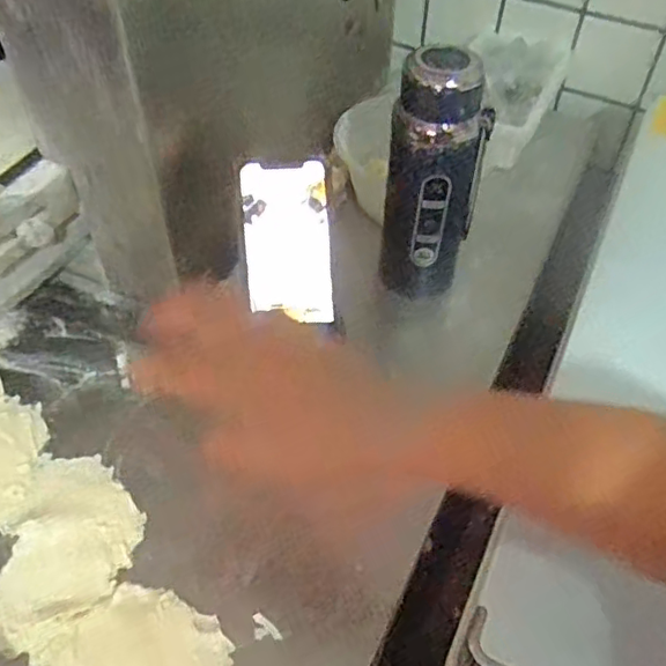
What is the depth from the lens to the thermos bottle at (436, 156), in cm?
57.9
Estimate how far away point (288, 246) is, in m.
0.54
